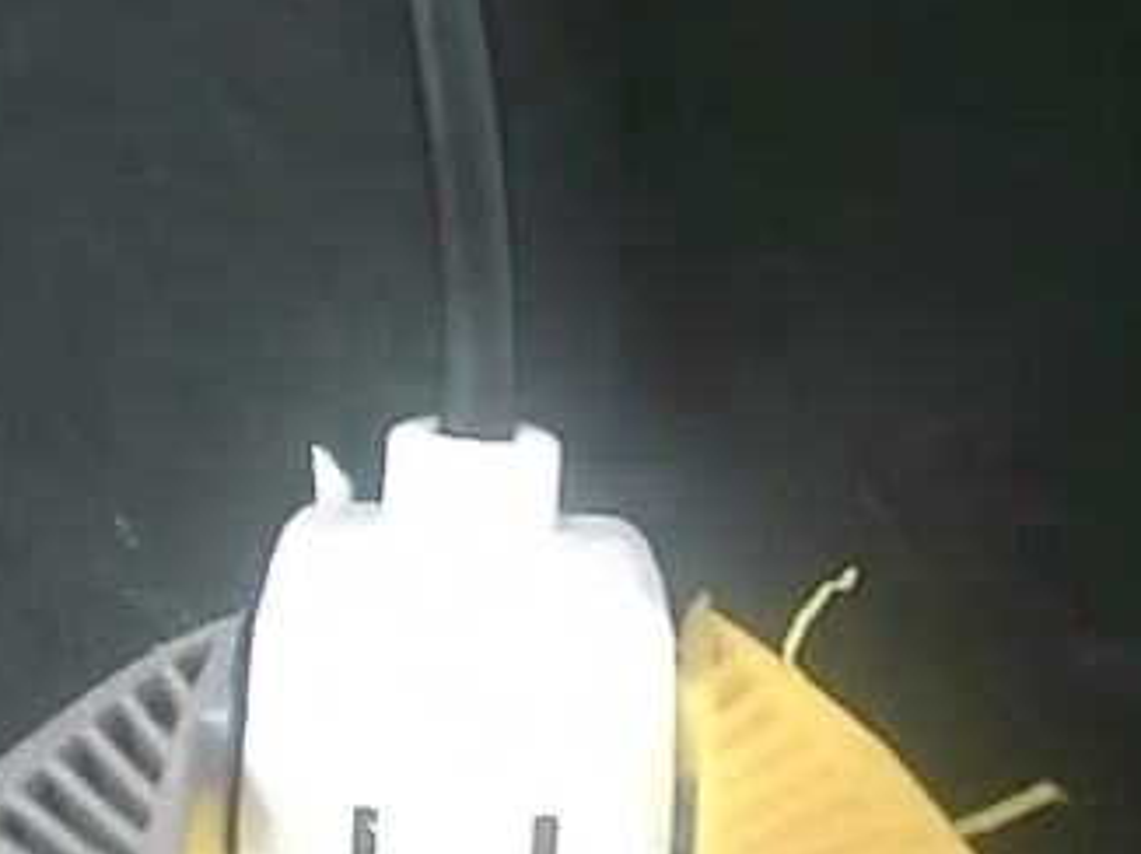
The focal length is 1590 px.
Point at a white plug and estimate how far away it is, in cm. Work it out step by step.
Pixel: (456, 722)
Opposite edges: (239, 803), (669, 824)
Span in the image = √((669 - 239)² + (824 - 803)²) = 431 px
True span ≈ 3.2 cm
Distance from the camera = focal length × true span / span in the image = 1590 × 3.2 / 431 = 11.8 cm
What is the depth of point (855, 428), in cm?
17.2
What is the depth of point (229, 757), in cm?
11.6
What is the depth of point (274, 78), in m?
0.148
